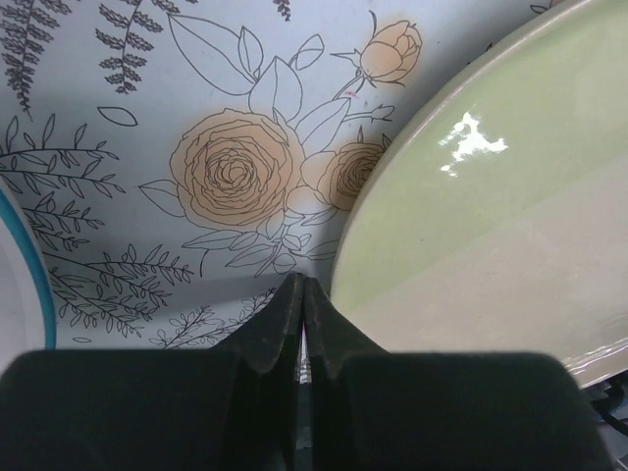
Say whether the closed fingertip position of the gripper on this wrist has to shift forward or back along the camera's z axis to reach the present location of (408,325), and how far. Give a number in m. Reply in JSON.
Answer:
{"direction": "forward", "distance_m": 0.040}

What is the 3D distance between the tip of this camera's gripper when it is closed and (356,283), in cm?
2.4

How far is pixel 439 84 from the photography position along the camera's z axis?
0.121m

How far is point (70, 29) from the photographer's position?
8.5 centimetres

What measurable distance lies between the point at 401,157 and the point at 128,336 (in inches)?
4.58

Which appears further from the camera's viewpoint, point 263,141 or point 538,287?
point 538,287

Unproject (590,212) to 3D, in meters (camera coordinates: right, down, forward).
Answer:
(0.125, -0.012, 0.168)

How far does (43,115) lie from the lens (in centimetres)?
9.3

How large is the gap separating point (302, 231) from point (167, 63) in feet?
0.225

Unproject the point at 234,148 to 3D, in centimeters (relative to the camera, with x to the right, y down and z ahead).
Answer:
(-2.1, -2.7, 11.3)

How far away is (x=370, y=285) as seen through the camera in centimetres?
16.3

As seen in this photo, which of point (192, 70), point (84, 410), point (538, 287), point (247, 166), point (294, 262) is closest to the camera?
point (84, 410)

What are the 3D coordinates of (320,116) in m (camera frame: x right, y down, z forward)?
(0.004, -0.037, 0.115)

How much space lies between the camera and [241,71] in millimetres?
101

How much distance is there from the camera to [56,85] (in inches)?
3.57

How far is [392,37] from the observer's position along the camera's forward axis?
0.108 m

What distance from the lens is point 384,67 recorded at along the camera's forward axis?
11.2 cm

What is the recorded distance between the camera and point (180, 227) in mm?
123

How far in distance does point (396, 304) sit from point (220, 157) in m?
0.106

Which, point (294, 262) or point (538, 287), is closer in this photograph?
point (294, 262)

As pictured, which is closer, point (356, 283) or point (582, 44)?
point (582, 44)

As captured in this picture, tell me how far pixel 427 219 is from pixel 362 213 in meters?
0.032

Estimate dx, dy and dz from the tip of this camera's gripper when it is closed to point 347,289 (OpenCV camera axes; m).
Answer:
(0.019, 0.003, 0.011)

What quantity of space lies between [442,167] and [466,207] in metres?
0.026

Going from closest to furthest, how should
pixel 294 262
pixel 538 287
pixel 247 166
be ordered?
pixel 247 166, pixel 294 262, pixel 538 287

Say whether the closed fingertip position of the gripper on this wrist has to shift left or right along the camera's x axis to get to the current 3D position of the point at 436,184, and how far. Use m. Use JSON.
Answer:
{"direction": "right", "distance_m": 0.048}

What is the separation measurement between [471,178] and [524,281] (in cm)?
8.2
